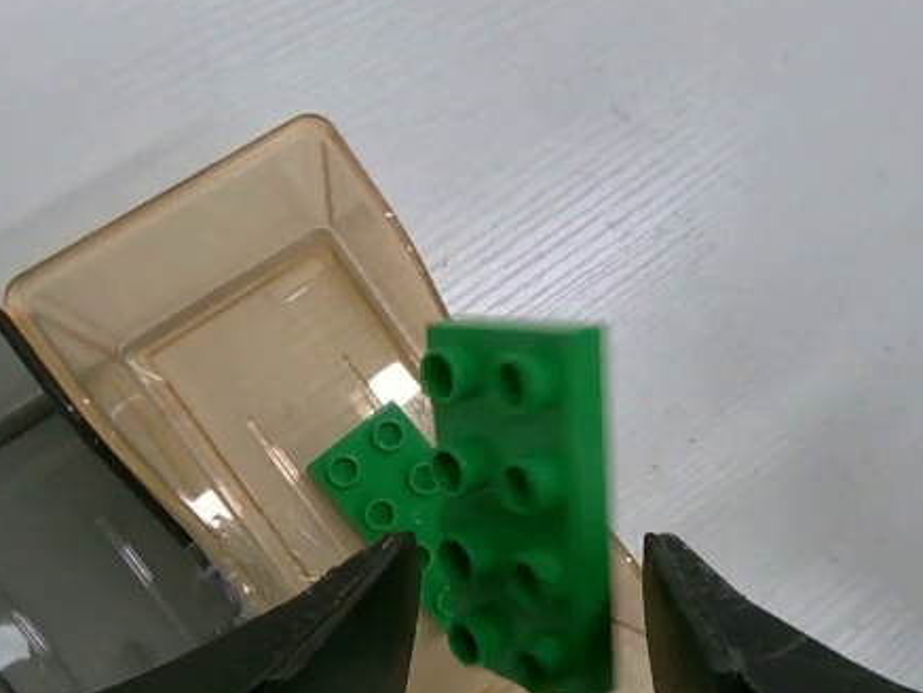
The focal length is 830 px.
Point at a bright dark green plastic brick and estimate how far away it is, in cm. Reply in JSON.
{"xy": [516, 389], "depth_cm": 13.1}
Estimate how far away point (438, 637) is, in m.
0.25
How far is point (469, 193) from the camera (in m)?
0.26
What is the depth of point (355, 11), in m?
0.25
